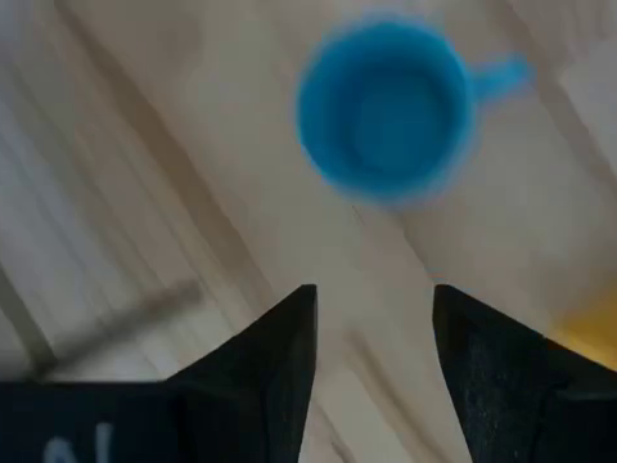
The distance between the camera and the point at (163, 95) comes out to 34.1 centimeters.
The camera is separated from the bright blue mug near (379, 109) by 28.5 centimeters.
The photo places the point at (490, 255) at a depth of 28.5 centimeters.
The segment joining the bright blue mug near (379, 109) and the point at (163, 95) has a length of 17.4 centimeters.
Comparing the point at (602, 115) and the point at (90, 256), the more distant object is the point at (90, 256).
